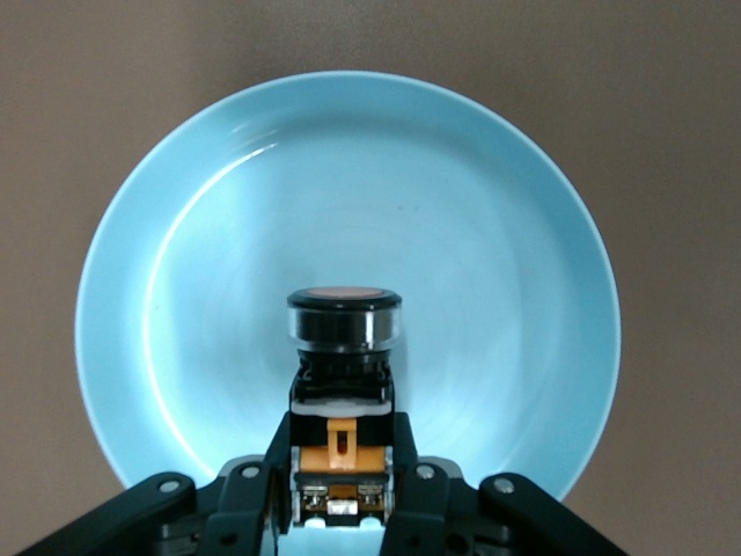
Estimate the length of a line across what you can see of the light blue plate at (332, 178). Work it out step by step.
Actual size ≈ 17.9 cm
Edge pixels: (84, 273), (615, 289)
Apparent size = √((615 − 84)² + (289 − 273)²) = 531 px
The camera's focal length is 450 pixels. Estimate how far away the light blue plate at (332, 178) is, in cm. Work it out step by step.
Distance = focal length × actual size / apparent size = 450 × 17.9 / 531 = 15.2 cm
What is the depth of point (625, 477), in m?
0.18
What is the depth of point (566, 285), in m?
0.16
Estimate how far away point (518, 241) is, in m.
0.16
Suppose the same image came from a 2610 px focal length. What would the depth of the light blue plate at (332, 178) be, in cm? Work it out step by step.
Distance = focal length × actual size / apparent size = 2610 × 17.9 / 531 = 88.0 cm
